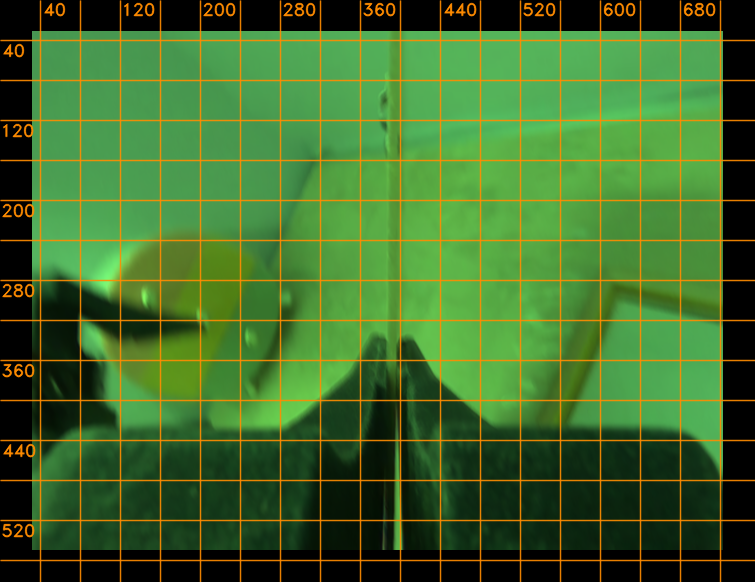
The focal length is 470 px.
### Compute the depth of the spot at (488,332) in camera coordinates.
Somewhere near 51.0 cm.

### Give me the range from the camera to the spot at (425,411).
Its depth is about 8.6 cm.

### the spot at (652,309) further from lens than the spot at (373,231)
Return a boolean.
False

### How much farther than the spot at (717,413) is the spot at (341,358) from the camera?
About 30.7 cm.

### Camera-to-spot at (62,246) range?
Looks like 68.6 cm.

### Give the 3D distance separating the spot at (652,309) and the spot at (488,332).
~16.5 cm

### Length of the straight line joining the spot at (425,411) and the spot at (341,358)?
Close to 57.2 cm.

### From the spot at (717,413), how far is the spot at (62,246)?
Best guess: 80.5 cm.

